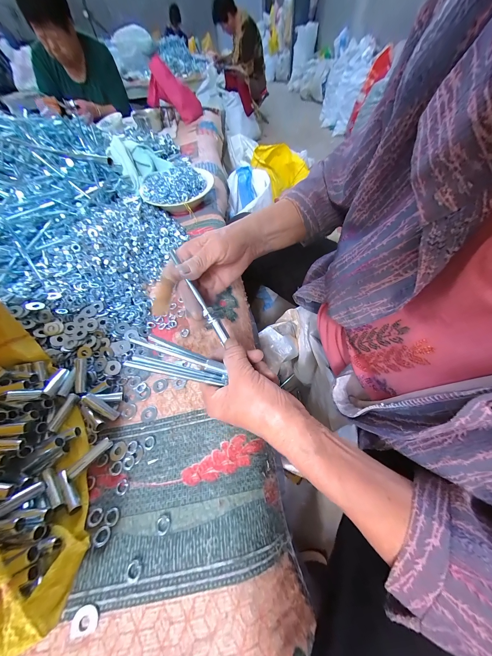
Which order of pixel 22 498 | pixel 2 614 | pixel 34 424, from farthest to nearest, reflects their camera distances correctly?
pixel 34 424 > pixel 22 498 > pixel 2 614

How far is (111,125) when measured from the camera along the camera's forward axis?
0.887 metres

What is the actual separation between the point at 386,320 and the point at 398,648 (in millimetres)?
264

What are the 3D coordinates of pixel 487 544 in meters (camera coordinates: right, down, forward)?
(0.163, 0.146, 0.149)

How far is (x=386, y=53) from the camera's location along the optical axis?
1.515m

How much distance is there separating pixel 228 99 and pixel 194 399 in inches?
102.53

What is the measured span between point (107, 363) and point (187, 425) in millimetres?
139

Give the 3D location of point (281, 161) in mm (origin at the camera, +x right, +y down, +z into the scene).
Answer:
(178, -844, 1119)

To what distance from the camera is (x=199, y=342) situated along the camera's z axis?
31.5 cm

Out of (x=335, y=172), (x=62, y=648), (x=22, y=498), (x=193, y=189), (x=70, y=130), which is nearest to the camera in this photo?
(x=62, y=648)

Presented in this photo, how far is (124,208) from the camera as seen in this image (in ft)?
1.519

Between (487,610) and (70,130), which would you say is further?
(70,130)

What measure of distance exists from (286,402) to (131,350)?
23.2 centimetres

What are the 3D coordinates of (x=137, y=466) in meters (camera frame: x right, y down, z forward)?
(-0.114, 0.146, 0.232)

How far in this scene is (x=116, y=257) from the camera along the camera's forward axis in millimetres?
390

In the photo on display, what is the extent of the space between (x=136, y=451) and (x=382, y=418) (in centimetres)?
26.8

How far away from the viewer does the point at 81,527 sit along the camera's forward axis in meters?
0.198

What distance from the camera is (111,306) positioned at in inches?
13.38

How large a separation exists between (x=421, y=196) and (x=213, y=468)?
0.287m

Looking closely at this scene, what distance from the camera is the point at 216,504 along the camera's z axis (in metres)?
0.205

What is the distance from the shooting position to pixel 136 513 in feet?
0.682

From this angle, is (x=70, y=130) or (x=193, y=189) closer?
(x=193, y=189)
